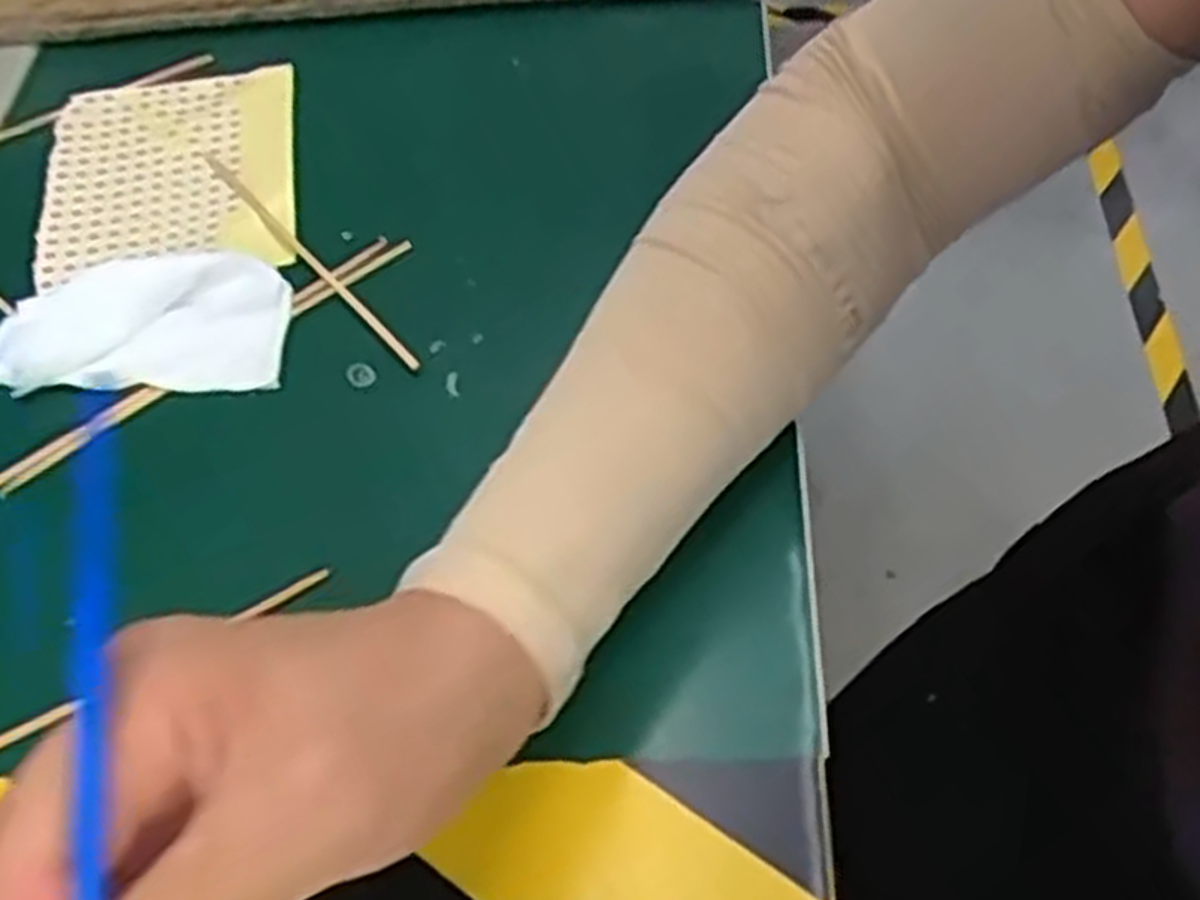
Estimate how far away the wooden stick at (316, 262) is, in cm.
40.6
